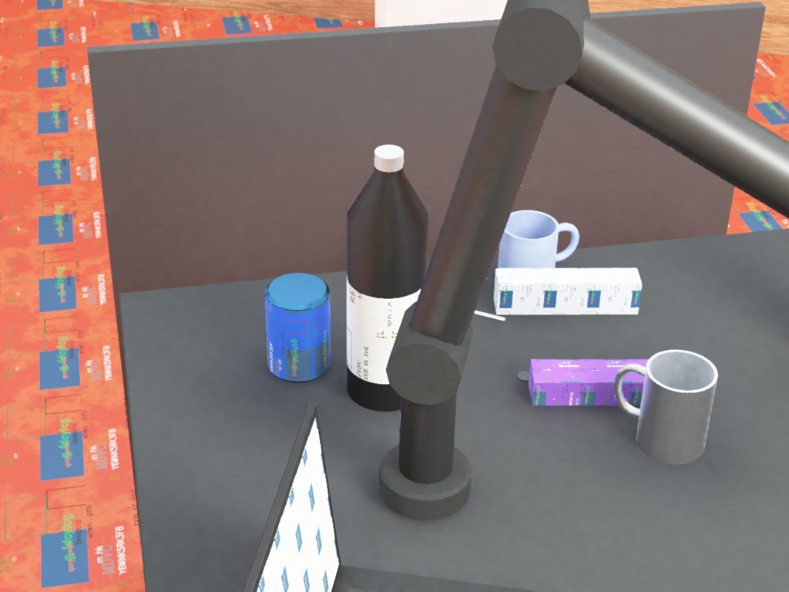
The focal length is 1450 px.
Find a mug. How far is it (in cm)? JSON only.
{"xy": [671, 410], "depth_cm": 154.4}
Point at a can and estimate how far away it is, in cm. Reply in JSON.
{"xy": [298, 327], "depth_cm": 164.2}
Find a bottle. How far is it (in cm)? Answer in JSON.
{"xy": [381, 275], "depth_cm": 154.7}
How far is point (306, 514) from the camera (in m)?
1.290
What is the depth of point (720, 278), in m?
1.893
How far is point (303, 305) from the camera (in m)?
1.631
